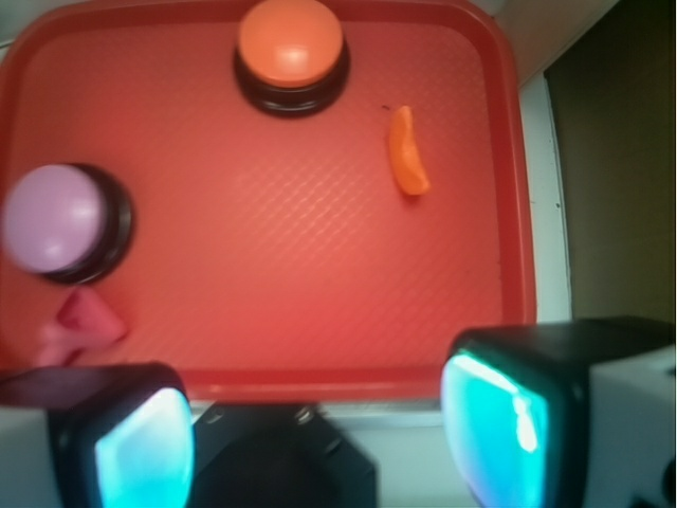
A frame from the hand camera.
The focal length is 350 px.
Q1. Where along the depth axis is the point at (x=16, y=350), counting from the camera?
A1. 267 millimeters.

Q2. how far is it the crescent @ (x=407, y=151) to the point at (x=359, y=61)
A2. 96 millimeters.

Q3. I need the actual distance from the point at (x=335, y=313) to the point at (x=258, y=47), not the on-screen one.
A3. 212 millimeters.

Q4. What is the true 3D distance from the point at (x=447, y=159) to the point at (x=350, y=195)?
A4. 89 millimeters.

